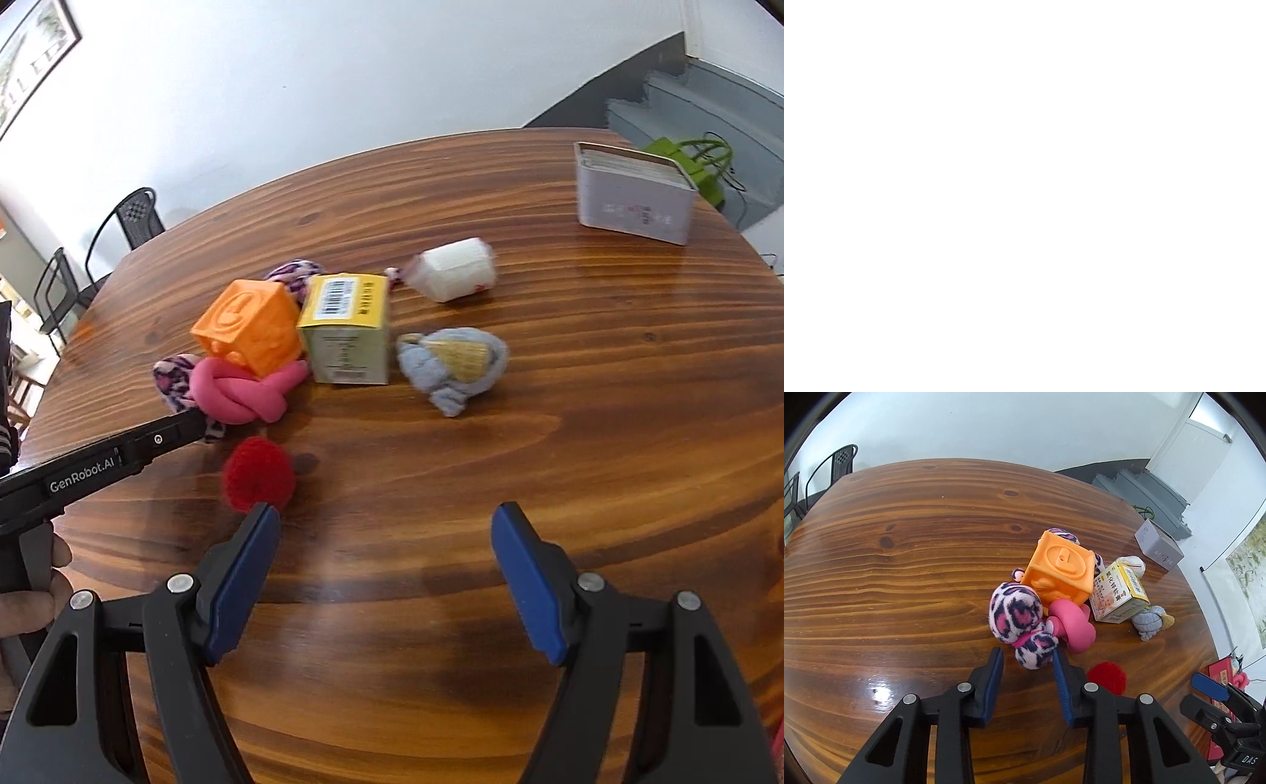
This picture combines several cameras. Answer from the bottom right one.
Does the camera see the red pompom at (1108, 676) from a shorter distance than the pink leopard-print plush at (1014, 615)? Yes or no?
no

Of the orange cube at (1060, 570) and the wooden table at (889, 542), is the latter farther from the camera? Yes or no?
yes

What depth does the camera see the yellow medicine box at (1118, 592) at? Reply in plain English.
In camera coordinates, the yellow medicine box at (1118, 592) has a depth of 16.5 centimeters.

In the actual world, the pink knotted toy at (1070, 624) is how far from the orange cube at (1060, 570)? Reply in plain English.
The vector from the pink knotted toy at (1070, 624) to the orange cube at (1060, 570) has a length of 4.7 centimeters.

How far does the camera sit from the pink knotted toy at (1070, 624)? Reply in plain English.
The camera is separated from the pink knotted toy at (1070, 624) by 12.1 centimeters.

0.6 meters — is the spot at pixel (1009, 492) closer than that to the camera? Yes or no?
yes

